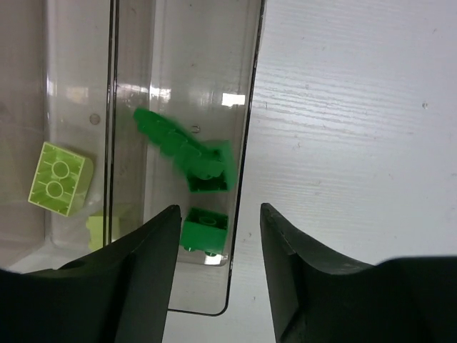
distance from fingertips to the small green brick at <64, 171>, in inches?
5.0
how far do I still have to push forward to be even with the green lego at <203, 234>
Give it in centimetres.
1.4
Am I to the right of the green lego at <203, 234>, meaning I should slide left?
Yes.
